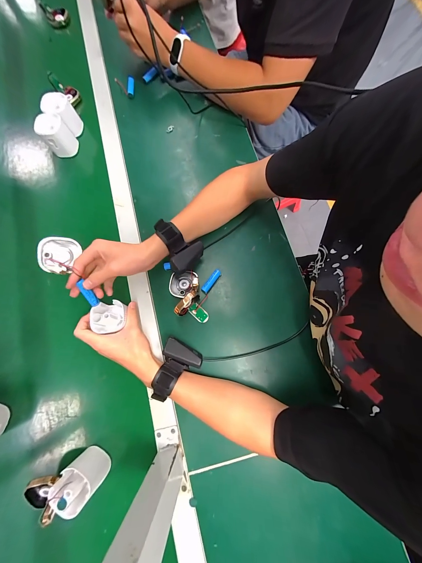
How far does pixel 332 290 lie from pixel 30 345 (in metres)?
0.562

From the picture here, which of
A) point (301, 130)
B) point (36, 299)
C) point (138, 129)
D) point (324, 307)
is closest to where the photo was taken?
point (324, 307)

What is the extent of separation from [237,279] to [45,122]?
0.546 m

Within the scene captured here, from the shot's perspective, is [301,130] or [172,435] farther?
[301,130]

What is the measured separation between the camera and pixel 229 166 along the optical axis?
19.43 inches

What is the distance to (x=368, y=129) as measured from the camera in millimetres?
208

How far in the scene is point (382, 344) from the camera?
21.1cm

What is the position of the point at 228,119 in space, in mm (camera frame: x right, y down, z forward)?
(42, -393, 512)

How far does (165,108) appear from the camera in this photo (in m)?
0.522

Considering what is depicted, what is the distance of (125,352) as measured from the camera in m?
0.342

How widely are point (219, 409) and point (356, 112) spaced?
1.338 ft

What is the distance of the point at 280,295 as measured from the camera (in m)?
0.410

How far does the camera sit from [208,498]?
348mm

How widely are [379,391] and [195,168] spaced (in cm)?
50.8

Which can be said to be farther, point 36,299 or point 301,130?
point 301,130

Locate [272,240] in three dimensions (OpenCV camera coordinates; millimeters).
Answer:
(126, -85, 437)

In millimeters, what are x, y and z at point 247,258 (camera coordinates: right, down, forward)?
(74, -46, 426)

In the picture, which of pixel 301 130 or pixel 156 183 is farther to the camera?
pixel 301 130

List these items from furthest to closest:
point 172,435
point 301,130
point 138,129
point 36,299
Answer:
point 301,130 → point 138,129 → point 36,299 → point 172,435

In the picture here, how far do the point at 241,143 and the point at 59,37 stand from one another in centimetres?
67.8

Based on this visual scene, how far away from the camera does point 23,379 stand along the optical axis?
0.407 m

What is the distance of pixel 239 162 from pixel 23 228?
519 mm

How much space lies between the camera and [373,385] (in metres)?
0.217
